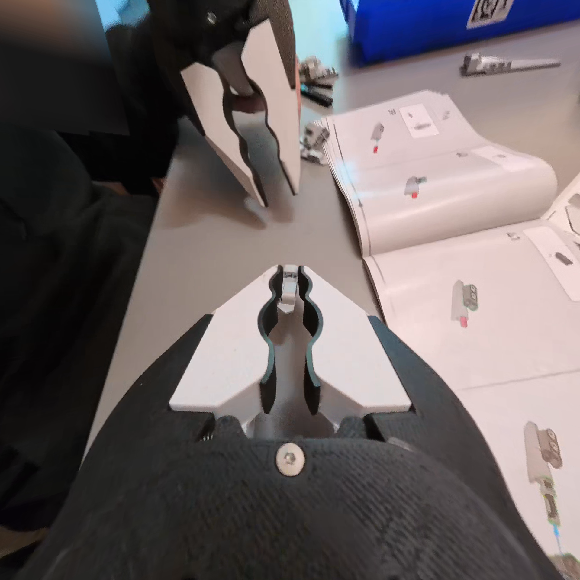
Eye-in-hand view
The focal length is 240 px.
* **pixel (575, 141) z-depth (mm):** 199
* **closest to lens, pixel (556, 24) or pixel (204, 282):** pixel (204, 282)
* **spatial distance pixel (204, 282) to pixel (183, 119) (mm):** 266
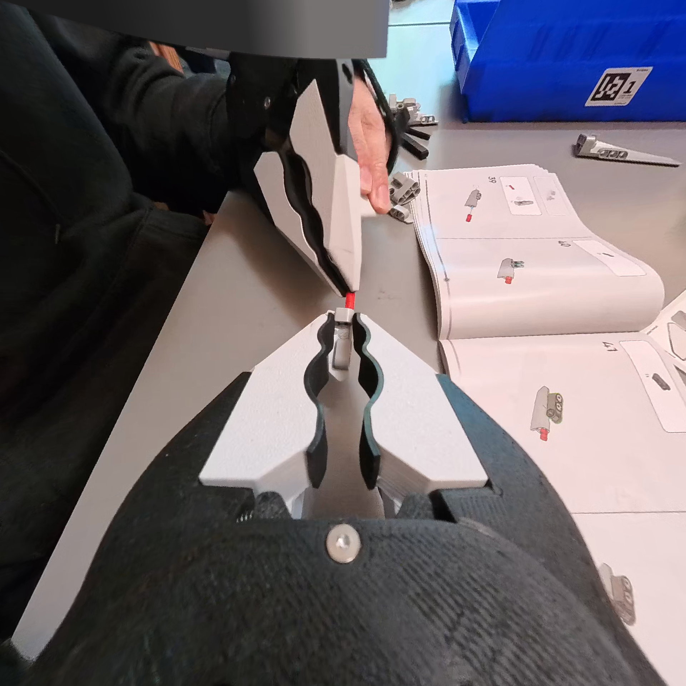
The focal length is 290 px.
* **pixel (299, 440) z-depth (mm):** 72
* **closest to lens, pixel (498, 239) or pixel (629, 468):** pixel (629, 468)
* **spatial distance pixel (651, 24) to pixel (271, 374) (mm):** 422
